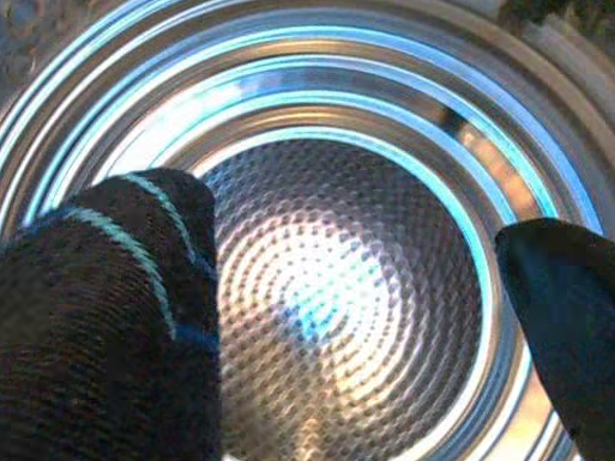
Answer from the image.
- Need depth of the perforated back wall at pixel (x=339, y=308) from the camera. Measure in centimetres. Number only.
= 42.1
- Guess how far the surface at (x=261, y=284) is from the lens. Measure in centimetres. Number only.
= 42.9
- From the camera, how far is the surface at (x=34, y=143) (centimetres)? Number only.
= 39.9
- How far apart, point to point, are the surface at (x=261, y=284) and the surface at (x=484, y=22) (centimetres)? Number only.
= 28.9
